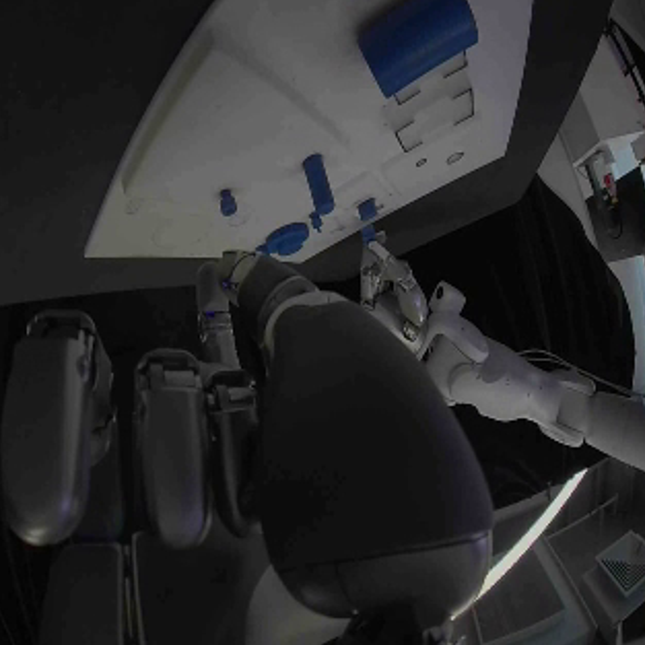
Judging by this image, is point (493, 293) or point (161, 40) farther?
point (493, 293)

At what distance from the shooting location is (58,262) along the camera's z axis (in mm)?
192

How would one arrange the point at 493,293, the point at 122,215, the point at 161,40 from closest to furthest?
the point at 161,40
the point at 122,215
the point at 493,293

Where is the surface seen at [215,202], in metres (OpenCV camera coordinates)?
(-0.087, -0.081, 0.211)

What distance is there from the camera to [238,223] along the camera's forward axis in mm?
293

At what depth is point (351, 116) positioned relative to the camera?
196 mm

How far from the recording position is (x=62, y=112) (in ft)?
0.297

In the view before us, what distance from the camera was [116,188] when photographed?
0.508ft

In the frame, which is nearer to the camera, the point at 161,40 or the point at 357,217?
the point at 161,40

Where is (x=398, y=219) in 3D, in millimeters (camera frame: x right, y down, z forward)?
(145, -153, 501)

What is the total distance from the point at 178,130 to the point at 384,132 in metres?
0.178

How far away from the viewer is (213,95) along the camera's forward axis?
0.119 metres

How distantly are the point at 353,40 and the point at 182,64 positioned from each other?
9.6 centimetres

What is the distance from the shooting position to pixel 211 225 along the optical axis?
26.9 centimetres

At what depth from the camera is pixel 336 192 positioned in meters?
0.306

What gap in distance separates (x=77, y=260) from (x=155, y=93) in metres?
0.191

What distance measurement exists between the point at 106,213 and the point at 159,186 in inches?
2.47

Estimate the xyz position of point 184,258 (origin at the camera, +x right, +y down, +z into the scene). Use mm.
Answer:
(-175, -68, 321)

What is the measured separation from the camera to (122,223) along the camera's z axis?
19.3 centimetres

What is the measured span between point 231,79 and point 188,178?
2.90 inches

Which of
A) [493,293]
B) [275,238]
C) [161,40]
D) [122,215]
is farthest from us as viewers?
[493,293]

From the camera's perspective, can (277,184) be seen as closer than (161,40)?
No

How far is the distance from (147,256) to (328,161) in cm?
21.2
